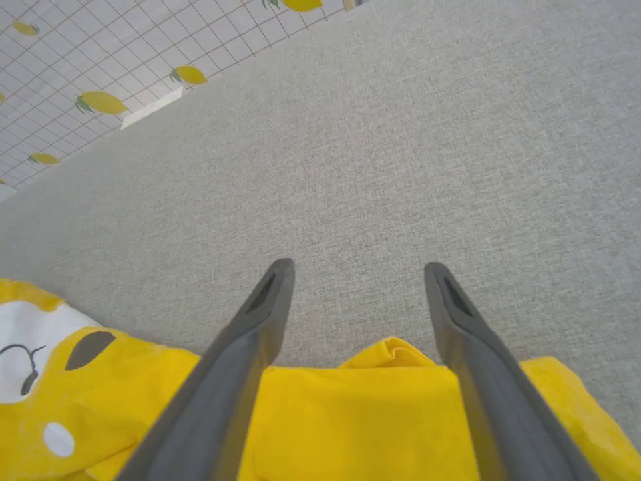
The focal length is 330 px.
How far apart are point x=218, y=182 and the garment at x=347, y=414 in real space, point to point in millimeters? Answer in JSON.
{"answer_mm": 191}

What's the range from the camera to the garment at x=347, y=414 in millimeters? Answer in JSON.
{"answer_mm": 137}

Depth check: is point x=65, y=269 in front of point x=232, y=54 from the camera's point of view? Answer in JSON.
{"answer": true}

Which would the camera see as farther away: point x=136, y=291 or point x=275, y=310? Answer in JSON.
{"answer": "point x=136, y=291"}

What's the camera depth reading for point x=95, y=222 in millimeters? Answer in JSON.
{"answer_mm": 315}

